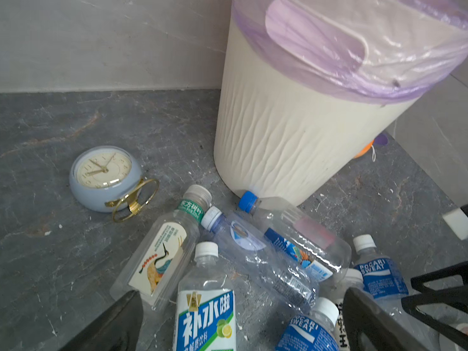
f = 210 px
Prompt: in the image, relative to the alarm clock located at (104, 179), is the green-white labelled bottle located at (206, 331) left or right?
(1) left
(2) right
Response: (2) right

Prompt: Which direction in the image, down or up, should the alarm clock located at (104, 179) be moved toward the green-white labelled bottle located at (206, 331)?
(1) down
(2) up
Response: (1) down

